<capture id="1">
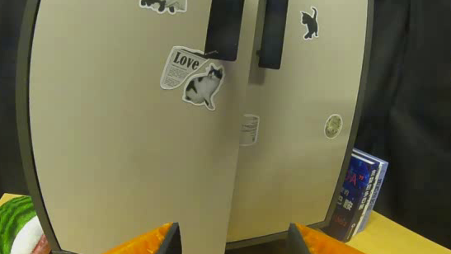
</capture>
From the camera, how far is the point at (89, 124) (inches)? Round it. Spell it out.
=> ten inches
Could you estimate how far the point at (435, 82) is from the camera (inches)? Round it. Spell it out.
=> twenty-five inches
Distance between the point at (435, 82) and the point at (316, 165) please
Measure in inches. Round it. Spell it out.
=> twenty-four inches
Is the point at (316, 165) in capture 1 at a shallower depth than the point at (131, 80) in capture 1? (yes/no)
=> no
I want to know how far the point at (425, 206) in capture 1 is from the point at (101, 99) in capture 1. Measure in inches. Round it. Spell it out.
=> forty-one inches
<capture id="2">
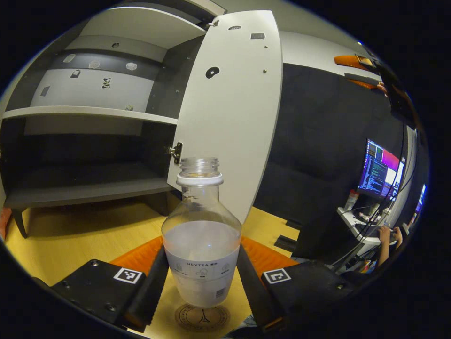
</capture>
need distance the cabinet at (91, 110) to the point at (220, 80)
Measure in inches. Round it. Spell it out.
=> eleven inches
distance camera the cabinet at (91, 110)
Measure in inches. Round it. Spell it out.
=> seven inches
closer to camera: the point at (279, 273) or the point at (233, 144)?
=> the point at (279, 273)
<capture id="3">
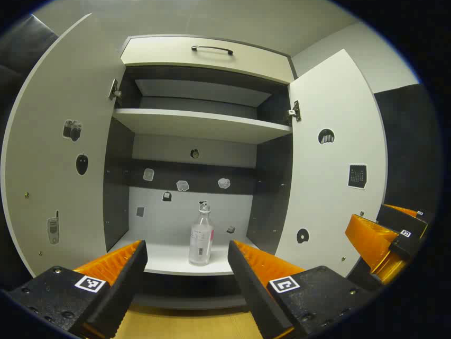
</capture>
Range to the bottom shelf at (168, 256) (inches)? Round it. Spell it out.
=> seventeen inches
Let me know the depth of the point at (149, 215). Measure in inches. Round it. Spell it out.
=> twenty-two inches
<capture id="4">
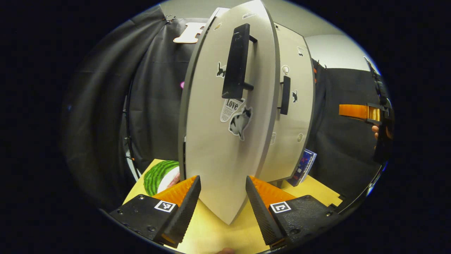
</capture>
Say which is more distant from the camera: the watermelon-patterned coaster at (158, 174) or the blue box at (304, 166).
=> the blue box
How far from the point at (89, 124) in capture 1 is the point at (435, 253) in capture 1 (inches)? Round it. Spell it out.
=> thirty-one inches
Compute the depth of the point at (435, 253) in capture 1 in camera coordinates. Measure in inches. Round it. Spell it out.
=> seventeen inches
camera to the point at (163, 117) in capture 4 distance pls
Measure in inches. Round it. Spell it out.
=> twenty-three inches
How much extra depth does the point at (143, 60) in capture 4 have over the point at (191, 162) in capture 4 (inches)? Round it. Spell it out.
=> four inches
